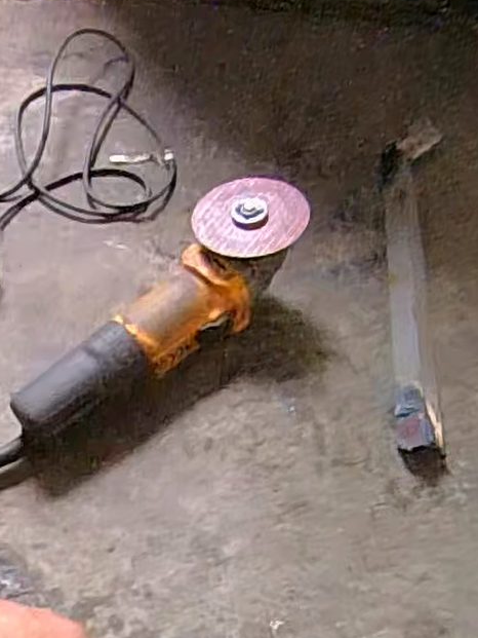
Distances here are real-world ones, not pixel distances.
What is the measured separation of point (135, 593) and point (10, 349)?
0.251m

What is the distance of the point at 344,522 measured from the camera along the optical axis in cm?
52.8

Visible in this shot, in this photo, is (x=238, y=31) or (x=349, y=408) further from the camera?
(x=238, y=31)

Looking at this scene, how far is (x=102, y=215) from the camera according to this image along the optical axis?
75.5 centimetres

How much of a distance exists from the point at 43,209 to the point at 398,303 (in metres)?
0.371

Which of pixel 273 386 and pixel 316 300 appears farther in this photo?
pixel 316 300

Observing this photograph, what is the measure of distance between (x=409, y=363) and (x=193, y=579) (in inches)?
10.05

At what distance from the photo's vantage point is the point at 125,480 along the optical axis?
21.80 inches

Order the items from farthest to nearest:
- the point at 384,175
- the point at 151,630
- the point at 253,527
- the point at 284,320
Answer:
the point at 384,175, the point at 284,320, the point at 253,527, the point at 151,630

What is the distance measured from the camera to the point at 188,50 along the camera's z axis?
93.6 cm

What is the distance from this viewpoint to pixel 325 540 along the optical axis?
51.8 cm

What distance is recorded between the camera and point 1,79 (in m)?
0.949

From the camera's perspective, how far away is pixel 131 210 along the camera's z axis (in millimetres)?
756

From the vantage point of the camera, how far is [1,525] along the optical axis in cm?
52.3

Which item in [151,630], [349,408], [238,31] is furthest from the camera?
[238,31]

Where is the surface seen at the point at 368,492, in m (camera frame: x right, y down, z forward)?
(0.097, 0.130, 0.545)

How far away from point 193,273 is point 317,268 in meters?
0.154

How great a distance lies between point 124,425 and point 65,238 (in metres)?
0.246

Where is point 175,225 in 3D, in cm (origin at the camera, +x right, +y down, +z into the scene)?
(-6.3, -9.3, 73.0)

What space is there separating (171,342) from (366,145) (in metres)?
0.382

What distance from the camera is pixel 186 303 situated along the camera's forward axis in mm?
584

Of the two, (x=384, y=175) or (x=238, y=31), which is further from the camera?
(x=238, y=31)

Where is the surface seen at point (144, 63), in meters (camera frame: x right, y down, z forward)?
(-0.121, -0.324, 0.938)
